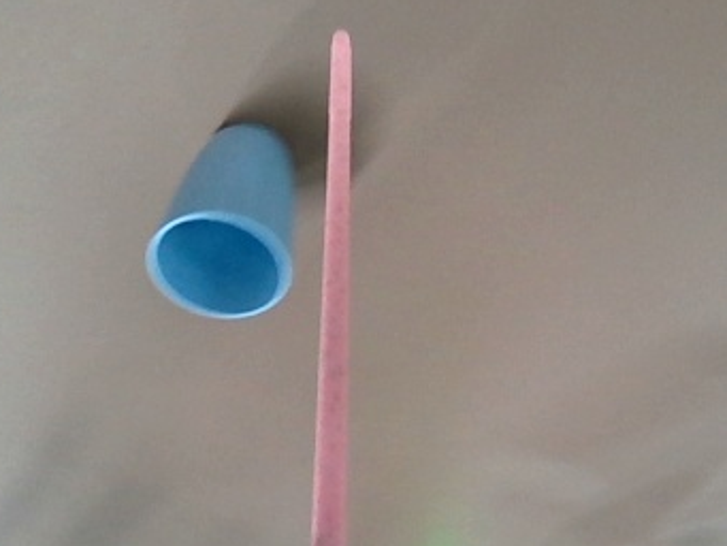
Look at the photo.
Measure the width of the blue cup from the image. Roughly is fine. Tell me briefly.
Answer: It measures about 7 centimeters.
